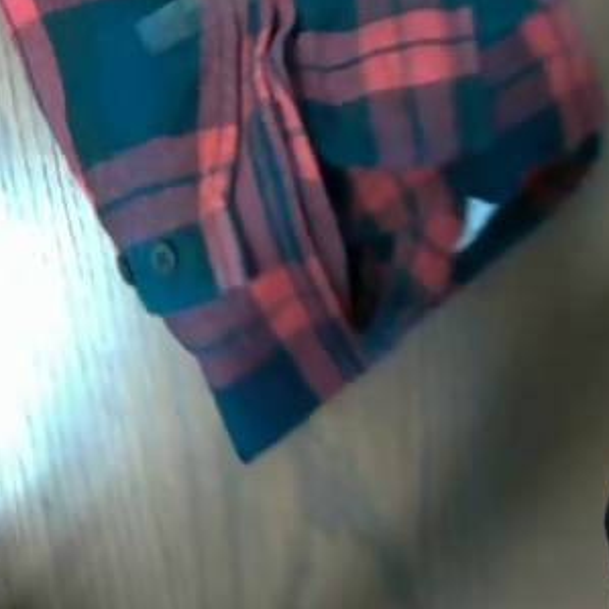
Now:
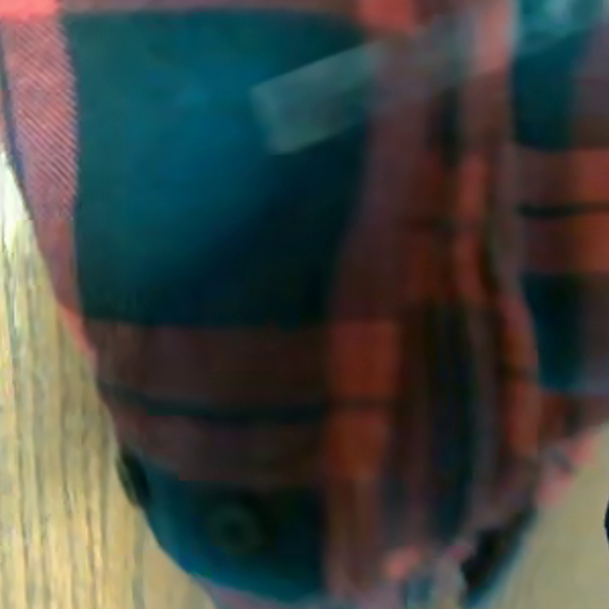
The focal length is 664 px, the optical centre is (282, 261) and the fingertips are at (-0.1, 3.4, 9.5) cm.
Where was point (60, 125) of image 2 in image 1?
[52, 75]
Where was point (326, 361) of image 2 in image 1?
[192, 151]
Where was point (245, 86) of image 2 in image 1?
[132, 25]
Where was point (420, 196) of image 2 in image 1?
[235, 60]
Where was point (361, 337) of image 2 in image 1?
[209, 135]
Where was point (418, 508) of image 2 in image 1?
[253, 217]
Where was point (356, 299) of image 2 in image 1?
[206, 119]
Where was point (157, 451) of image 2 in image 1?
[122, 230]
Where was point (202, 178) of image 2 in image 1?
[119, 77]
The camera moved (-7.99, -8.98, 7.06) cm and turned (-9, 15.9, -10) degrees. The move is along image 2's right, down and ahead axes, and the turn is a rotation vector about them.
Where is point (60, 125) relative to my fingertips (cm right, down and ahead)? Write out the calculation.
In image 1: (52, 75)
Lens distortion: small
Corrected for the turn = (52, 75) rotated by (9, -15.9, 10) degrees = (-152, -148)
Disparity in y = -148 - 125 = -273 px
Pixels from centre = -148 - 261 = -409 px
Depth = (focal length * move down - pixels from centre * move ahead) / disparity = (664 * (-8.98) - (-409) * 7.06) / (-273) = (-5962.72 - (-2887.54)) / (-273) = -3075.18 / (-273) = 11.3 cm
Right of the camera = (x - centre x) * depth / focal length = (60 - 282) * 11.3 / 664 = -3.8 cm
Down from the camera = (y - centre y) * depth / focal length = (125 - 261) * 11.3 / 664 = -2.3 cm
From the fingertips = (right, down, depth) - fingertips = (-3.8, -2.3, 11.3) - (-0.1, 3.4, 9.5) = (-3.7, -5.7, 1.8) cm
Would the fingertips close on that exact spot? no
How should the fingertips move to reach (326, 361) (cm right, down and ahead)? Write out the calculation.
In image 1: (192, 151)
Lens distortion: small
Corrected for the turn = (192, 151) rotated by (9, -15.9, 10) degrees = (18, -7)
Disparity in y = -7 - 361 = -368 px
Pixels from centre = -7 - 261 = -268 px
Depth = (focal length * move down - pixels from centre * move ahead) / disparity = (664 * (-8.98) - (-268) * 7.06) / (-368) = (-5962.72 - (-1892.08)) / (-368) = -4070.64 / (-368) = 11.1 cm
Right of the camera = (x - centre x) * depth / focal length = (326 - 282) * 11.1 / 664 = 0.7 cm
Down from the camera = (y - centre y) * depth / focal length = (361 - 261) * 11.1 / 664 = 1.7 cm
From the fingertips = (right, down, depth) - fingertips = (0.7, 1.7, 11.1) - (-0.1, 3.4, 9.5) = (0.8, -1.7, 1.6) cm
Would the fingertips close on that exact spot? no
